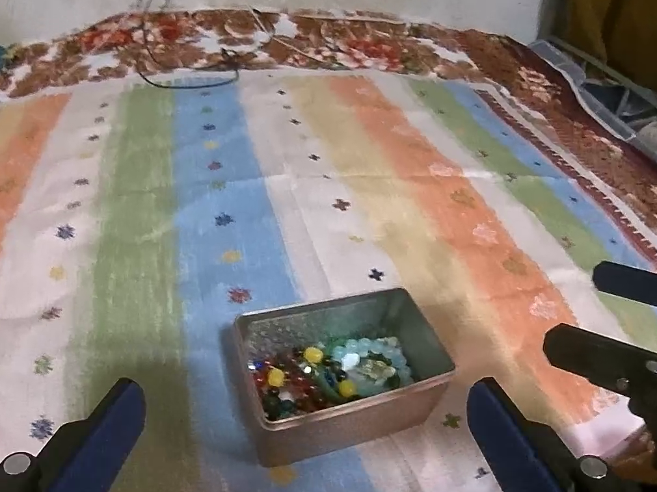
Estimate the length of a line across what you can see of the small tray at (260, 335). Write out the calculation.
Actual size ≈ 11.0 cm
Edges: (332, 299), (357, 443)
Apparent size = sqrt((357 - 332)^2 + (443 - 299)^2) = 146 px
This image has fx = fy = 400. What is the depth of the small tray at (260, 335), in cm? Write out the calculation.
Depth = focal length * actual size / apparent size = 400 * 11.0 / 146 = 30.1 cm
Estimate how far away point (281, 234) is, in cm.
44.3
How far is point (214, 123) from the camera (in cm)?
60.8
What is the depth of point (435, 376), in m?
0.284
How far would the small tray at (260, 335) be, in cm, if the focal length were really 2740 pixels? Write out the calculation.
Depth = focal length * actual size / apparent size = 2740 * 11.0 / 146 = 206.4 cm
